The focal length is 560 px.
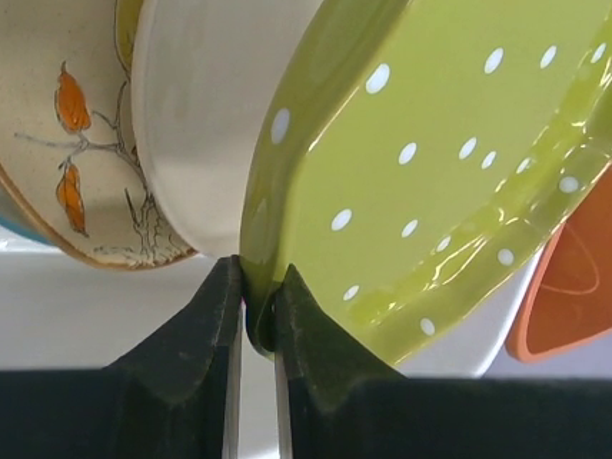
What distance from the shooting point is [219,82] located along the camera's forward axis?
0.793 feet

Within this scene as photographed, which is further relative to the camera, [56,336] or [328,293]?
[56,336]

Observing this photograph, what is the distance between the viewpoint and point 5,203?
0.199 m

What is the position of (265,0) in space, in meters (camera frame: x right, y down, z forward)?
(-0.018, -0.102, 0.246)

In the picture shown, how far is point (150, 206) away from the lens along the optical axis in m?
0.265

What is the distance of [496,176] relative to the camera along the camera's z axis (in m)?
0.225

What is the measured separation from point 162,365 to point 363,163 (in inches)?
3.43

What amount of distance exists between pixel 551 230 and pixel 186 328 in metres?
0.192

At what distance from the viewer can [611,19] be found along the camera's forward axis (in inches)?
7.97

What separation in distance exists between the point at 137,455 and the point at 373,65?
0.285 ft

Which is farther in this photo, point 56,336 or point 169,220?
point 169,220

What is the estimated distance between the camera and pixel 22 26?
18.5cm

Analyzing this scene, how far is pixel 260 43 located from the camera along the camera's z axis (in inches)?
10.00

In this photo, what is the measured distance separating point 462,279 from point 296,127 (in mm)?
150

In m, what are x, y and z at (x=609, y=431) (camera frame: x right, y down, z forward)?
(0.017, 0.011, 0.034)

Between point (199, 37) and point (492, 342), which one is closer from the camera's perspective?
point (199, 37)

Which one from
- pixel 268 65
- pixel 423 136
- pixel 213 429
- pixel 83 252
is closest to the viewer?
pixel 213 429

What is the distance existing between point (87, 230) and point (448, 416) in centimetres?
22.4

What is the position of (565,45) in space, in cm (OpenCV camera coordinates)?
(8.7, -6.2, 19.3)

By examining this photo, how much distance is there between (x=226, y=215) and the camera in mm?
276

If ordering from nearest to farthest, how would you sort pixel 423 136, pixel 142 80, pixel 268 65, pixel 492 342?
pixel 423 136
pixel 142 80
pixel 268 65
pixel 492 342

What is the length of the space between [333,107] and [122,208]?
0.546 feet

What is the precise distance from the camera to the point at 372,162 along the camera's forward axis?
0.152 meters
